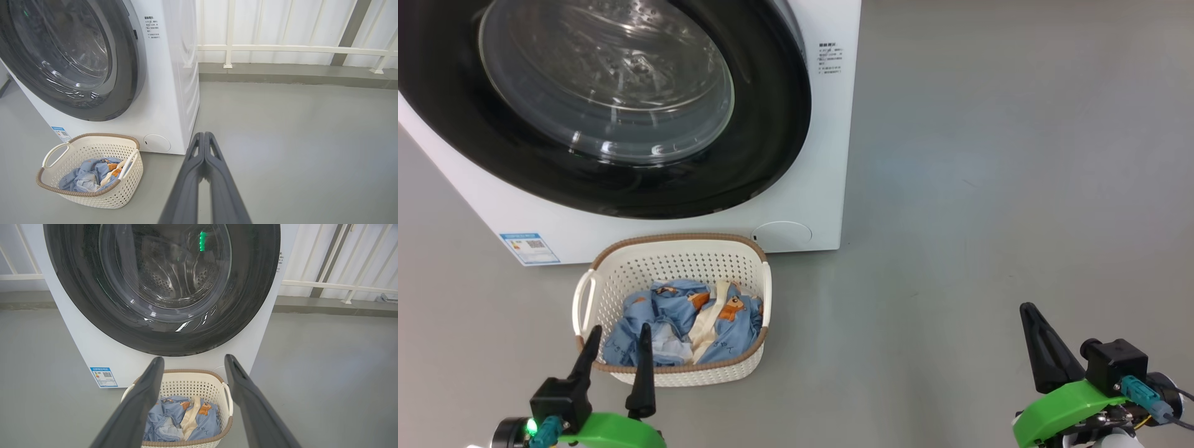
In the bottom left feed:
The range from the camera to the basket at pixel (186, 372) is 52 cm.
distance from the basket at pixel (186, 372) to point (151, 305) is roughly 25 cm
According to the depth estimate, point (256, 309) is 37 cm from the camera.
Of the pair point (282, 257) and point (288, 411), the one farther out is point (288, 411).
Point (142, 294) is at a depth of 42 cm.
